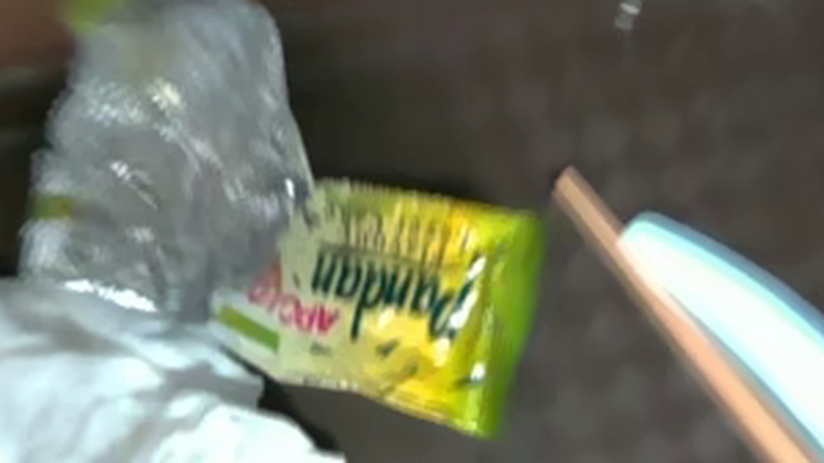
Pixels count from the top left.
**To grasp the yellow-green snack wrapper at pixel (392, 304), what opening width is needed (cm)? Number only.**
7.0

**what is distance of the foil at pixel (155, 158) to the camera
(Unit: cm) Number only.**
22.1

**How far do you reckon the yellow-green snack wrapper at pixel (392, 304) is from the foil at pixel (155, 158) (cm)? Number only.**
6.9

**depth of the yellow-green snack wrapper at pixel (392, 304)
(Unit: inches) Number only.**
8.9

